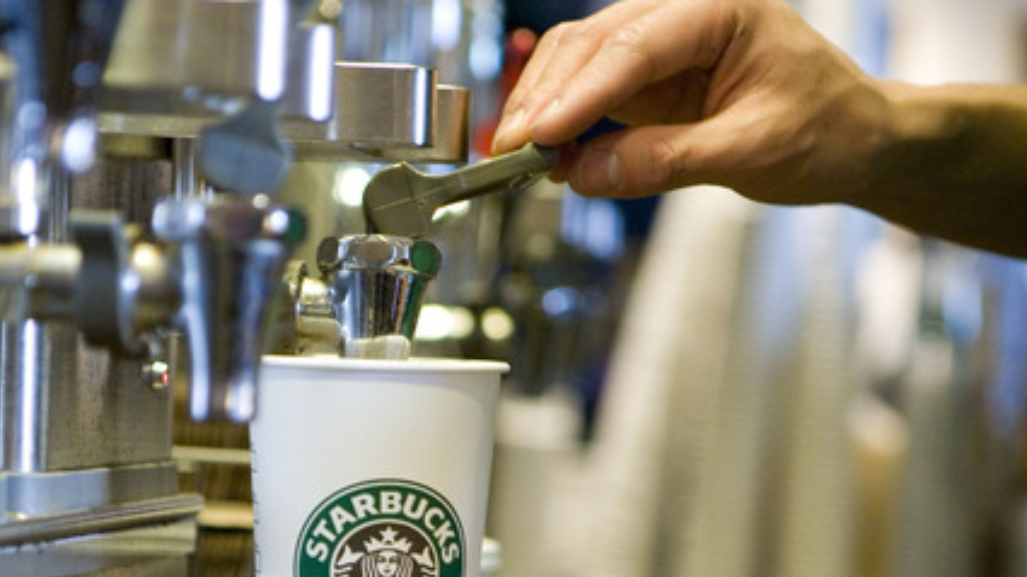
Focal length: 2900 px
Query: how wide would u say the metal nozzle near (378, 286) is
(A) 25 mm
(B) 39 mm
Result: (B)
